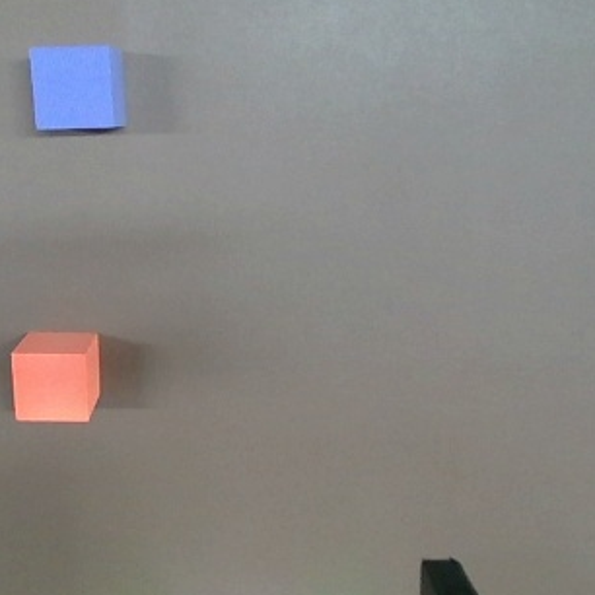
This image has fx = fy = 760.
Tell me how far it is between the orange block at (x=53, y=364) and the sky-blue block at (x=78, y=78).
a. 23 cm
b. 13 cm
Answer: a
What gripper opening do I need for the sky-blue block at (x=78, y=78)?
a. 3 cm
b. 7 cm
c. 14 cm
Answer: b
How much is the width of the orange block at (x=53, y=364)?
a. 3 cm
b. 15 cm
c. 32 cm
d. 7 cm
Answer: d
